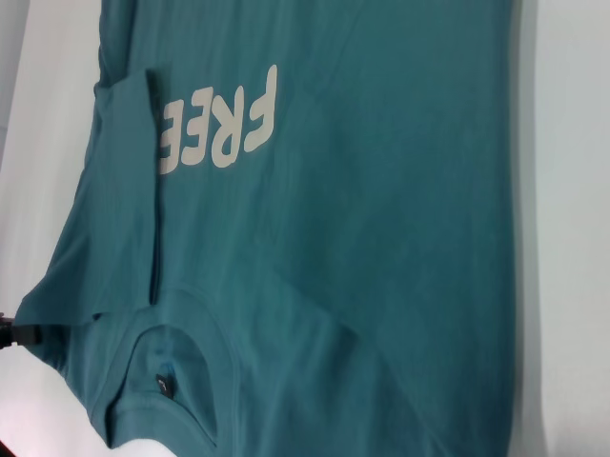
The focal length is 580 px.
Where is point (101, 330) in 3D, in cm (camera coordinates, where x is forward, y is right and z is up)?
(47.4, -17.0, -8.2)

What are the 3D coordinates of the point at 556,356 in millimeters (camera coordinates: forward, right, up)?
(200, 84, -43)

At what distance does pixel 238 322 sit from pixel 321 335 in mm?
71

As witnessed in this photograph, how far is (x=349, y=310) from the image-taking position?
0.266 meters

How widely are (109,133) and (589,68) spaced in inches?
15.60

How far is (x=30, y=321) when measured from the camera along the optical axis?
52.2 cm

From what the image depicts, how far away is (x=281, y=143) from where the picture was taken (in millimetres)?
325

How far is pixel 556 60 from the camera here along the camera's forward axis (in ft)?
0.706

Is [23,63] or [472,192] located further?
[23,63]

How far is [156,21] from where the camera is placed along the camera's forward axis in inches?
19.01

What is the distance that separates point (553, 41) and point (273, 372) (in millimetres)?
199

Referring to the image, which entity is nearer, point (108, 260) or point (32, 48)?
point (108, 260)

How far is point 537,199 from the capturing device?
0.213 meters

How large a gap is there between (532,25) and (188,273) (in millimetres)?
254

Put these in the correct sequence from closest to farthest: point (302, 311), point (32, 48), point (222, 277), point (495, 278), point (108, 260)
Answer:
1. point (495, 278)
2. point (302, 311)
3. point (222, 277)
4. point (108, 260)
5. point (32, 48)

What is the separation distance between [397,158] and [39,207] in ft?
1.714

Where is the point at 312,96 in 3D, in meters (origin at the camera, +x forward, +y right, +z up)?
(0.312, 0.001, 0.072)

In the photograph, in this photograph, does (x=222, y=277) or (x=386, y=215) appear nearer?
(x=386, y=215)

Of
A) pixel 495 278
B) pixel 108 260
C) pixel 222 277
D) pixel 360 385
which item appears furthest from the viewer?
pixel 108 260

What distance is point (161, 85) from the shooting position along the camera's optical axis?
1.506 feet

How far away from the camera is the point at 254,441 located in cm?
30.2

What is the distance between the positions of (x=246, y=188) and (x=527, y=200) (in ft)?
0.582

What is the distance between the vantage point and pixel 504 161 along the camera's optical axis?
0.730ft
